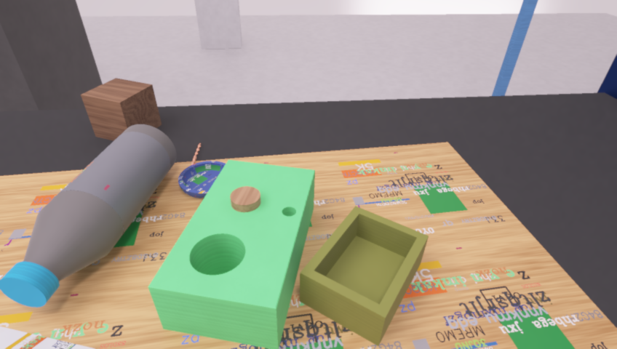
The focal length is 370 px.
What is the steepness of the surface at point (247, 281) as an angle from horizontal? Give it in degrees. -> 0 degrees
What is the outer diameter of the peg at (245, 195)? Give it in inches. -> 1 inch
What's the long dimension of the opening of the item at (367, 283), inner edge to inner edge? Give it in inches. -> 3 inches
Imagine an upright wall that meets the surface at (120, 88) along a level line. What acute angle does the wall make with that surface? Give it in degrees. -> 90 degrees
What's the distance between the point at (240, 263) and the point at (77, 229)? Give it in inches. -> 5 inches
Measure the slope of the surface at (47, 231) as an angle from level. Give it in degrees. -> 23 degrees
